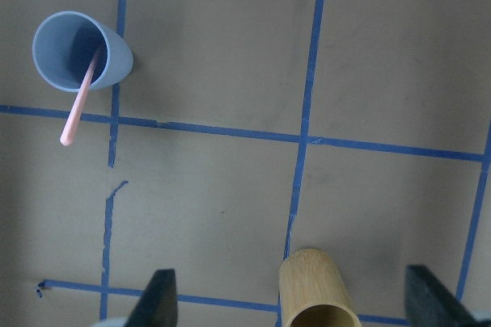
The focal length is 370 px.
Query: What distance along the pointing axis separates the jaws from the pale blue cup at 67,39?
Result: The pale blue cup at 67,39: 275 millimeters.
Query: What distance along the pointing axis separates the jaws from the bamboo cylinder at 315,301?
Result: The bamboo cylinder at 315,301: 209 millimeters.
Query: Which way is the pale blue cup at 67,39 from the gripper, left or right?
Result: Going by the photo, left.
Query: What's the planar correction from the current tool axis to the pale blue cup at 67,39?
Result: Go 230 millimeters left and 147 millimeters up.
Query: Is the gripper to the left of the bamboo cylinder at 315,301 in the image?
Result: Yes
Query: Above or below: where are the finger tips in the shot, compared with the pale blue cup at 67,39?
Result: In the shot, the finger tips are below the pale blue cup at 67,39.
